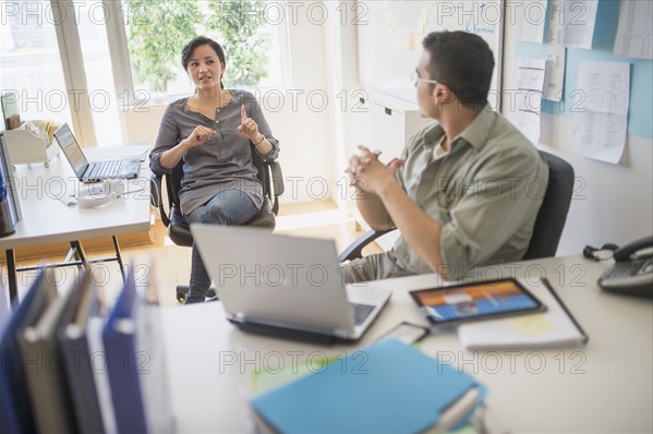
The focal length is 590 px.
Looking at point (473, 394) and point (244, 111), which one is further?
point (244, 111)

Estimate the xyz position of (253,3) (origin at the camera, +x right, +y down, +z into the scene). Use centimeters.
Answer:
(-51, -150, 415)

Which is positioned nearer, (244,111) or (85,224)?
(85,224)

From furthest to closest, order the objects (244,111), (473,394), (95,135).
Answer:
1. (95,135)
2. (244,111)
3. (473,394)

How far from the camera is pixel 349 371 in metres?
1.01

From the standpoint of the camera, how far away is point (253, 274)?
3.90ft

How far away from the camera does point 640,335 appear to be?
3.96ft

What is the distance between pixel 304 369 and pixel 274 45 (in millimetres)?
3603

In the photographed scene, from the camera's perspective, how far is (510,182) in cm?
151

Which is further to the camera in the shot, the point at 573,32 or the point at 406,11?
the point at 406,11

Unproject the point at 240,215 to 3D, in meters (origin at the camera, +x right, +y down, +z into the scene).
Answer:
(-0.39, -0.01, 2.65)

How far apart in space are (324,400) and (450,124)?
3.43 ft

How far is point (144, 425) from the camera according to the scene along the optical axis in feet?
2.68

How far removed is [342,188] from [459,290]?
118 inches

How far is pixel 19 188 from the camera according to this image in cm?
249

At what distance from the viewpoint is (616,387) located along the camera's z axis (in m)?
1.06

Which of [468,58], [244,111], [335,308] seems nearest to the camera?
[335,308]

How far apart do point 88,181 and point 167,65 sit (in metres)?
1.83

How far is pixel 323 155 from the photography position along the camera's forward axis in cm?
452

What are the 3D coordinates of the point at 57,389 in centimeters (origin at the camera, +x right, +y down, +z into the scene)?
(-36, 23, 79)

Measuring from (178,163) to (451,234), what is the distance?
168 cm

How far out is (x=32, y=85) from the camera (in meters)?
3.90

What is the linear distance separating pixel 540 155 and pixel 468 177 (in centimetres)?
21
